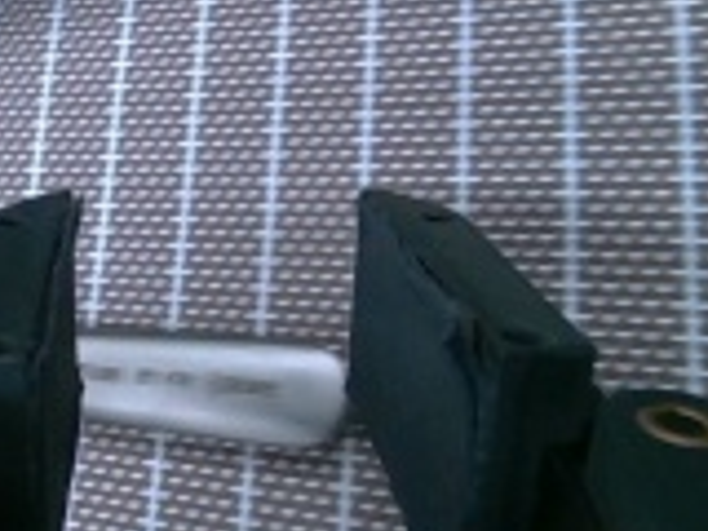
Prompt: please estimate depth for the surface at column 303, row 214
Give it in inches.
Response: The depth is 5.2 in.

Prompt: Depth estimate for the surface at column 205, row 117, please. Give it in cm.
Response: The camera is 13.7 cm from the surface at column 205, row 117.

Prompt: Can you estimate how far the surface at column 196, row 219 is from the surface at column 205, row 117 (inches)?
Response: Approximately 0.6 in.

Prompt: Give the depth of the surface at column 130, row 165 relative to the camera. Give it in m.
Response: I'd estimate 0.138 m.

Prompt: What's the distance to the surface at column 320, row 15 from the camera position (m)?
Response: 0.137 m or so.

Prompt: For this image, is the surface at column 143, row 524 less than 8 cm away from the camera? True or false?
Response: false

